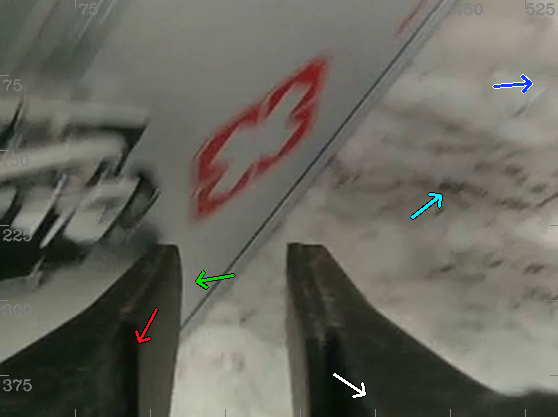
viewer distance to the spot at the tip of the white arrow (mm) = 79
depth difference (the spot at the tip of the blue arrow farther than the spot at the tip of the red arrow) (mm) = 68
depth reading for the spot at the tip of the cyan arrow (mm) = 181
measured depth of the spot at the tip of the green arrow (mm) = 195
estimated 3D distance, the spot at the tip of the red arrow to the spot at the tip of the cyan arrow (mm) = 99
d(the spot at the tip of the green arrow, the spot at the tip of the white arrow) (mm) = 119
